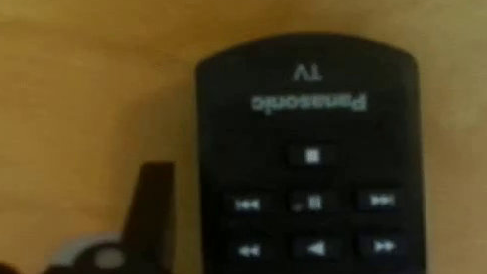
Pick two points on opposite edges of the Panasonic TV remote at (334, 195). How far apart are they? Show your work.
Actual size ≈ 4.8 cm
Endpoints: (200, 201), (422, 192)
Size in the image = √((422 − 200)² + (201 − 192)²) = 222 px
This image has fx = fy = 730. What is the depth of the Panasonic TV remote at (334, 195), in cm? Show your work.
Depth = focal length × actual size ÷ size in the image = 730 × 4.8 ÷ 222 = 15.8 cm
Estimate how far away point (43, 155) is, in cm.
18.2
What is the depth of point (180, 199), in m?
0.184
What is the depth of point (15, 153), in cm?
18.2
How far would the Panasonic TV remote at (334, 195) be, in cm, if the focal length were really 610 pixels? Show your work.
Depth = focal length × actual size ÷ size in the image = 610 × 4.8 ÷ 222 = 13.2 cm
